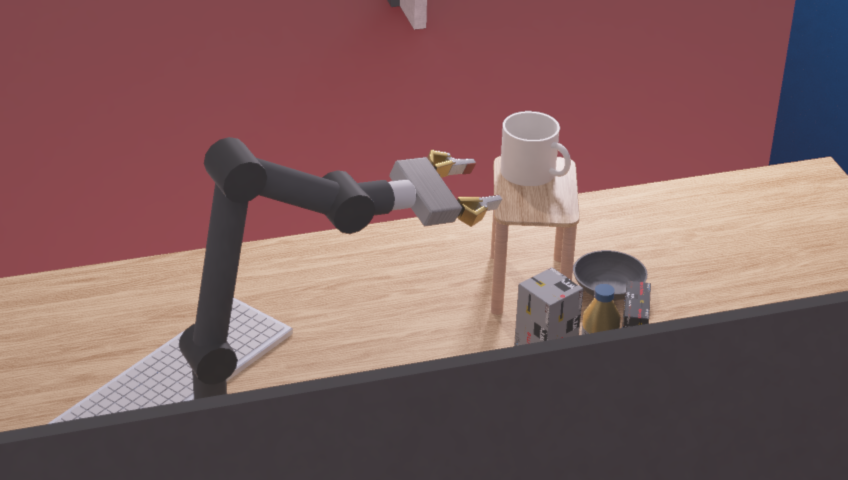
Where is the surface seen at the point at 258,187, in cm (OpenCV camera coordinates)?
(-22.2, -7.0, 238.7)

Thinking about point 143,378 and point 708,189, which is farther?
point 708,189

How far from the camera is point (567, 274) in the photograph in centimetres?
286.0

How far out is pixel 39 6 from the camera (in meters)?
5.74

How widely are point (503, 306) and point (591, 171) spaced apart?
2.16m

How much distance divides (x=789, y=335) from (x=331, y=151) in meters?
2.99

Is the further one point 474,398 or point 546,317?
point 546,317

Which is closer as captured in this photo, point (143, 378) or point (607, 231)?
point (143, 378)

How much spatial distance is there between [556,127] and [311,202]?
1.926 ft

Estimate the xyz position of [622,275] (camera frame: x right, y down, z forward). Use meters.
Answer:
(0.334, 0.060, 2.997)

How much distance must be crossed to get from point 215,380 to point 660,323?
0.71 m

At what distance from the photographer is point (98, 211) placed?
4793 mm

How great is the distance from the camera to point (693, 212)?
317.0cm

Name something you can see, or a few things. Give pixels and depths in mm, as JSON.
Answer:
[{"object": "mug", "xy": [531, 149], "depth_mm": 2836}]

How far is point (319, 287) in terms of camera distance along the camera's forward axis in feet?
9.71

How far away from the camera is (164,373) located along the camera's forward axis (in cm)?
274.0

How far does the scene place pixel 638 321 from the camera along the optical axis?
2655mm

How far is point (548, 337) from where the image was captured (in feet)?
8.67
